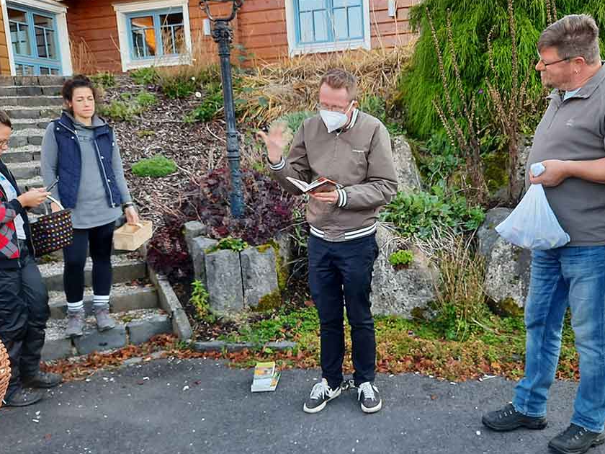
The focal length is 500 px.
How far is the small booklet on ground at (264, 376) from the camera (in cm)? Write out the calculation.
Endpoints: (264, 361), (264, 392)
Physical size ≈ 19.7 cm
Size in the image = 392 − 361 = 31 px
Depth = focal length × physical size ÷ size in the image = 500 × 19.7 ÷ 31 = 317.7 cm
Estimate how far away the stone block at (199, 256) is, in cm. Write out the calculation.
Endpoints: (207, 237), (194, 279)
Physical size ≈ 37.2 cm
Size in the image = √((207 − 194)² + (279 − 237)²) = 44 px
Depth = focal length × physical size ÷ size in the image = 500 × 37.2 ÷ 44 = 422.7 cm
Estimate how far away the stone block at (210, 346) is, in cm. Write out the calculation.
Endpoints: (191, 346), (225, 345)
Physical size ≈ 25.4 cm
Size in the image = √((225 − 191)² + (346 − 345)²) = 34 px
Depth = focal length × physical size ÷ size in the image = 500 × 25.4 ÷ 34 = 373.5 cm
